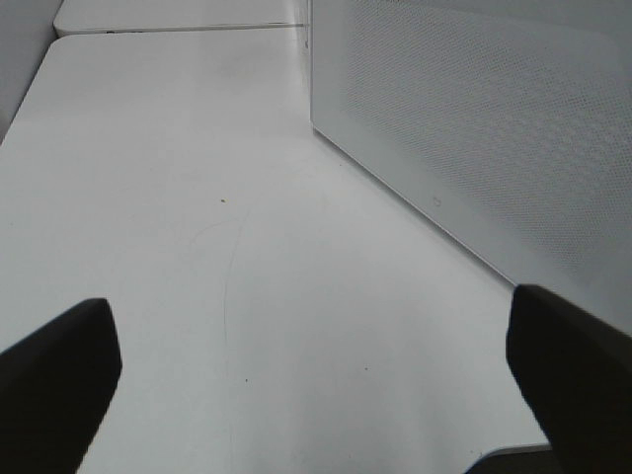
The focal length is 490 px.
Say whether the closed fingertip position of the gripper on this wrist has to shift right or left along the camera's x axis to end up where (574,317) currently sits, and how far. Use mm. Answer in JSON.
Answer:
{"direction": "right", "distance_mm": 53}

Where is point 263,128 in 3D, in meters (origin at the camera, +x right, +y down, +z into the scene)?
(-0.057, -0.098, 0.550)

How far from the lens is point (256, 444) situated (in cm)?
33.5

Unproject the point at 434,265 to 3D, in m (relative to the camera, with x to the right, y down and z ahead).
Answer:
(0.106, 0.043, 0.427)

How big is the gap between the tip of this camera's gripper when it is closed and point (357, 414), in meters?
0.252

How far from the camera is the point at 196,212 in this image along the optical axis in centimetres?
47.0

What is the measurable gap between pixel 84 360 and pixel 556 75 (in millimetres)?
289

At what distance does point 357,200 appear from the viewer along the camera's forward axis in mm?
477

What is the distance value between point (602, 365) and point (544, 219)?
0.282 metres

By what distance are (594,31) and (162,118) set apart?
44.4cm

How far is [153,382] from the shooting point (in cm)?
36.4

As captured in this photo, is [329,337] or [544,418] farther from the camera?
[329,337]

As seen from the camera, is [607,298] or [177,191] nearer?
[607,298]

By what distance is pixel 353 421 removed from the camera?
343 millimetres

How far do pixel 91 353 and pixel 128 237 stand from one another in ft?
1.199

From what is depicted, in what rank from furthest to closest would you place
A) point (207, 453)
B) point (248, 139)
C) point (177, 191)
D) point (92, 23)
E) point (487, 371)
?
point (92, 23) > point (248, 139) > point (177, 191) > point (487, 371) > point (207, 453)

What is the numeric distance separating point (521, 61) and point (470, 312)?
197 millimetres

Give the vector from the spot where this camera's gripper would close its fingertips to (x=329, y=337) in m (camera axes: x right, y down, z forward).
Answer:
(0.012, 0.064, 0.264)

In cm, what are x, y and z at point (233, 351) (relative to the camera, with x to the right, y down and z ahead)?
(-6.2, 10.5, 37.9)

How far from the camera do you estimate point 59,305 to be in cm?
40.7

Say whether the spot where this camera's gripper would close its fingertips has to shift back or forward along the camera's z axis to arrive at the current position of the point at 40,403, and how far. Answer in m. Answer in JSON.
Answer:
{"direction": "back", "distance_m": 0.031}

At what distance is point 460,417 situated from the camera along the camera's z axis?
0.344m

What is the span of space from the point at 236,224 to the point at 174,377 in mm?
150

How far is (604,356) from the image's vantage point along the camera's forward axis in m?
0.087

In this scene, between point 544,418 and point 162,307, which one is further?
point 162,307

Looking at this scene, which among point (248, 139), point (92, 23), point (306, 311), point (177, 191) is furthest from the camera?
point (92, 23)

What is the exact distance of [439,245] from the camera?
44.1 centimetres
